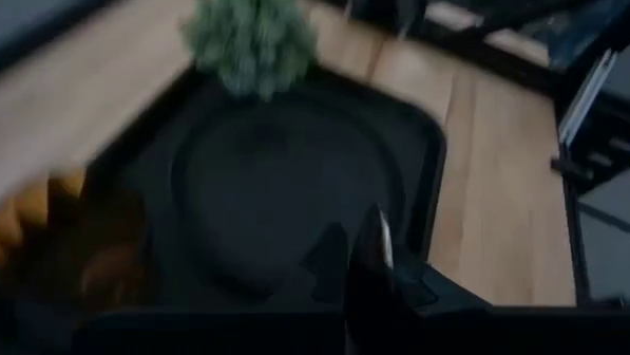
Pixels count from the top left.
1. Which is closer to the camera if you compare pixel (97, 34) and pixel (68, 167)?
pixel (68, 167)
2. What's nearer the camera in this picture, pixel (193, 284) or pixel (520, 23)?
pixel (193, 284)
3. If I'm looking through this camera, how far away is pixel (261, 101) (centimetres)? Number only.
45
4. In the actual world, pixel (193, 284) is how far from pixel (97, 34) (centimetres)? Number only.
38
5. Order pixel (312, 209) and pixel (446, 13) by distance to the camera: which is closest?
pixel (312, 209)
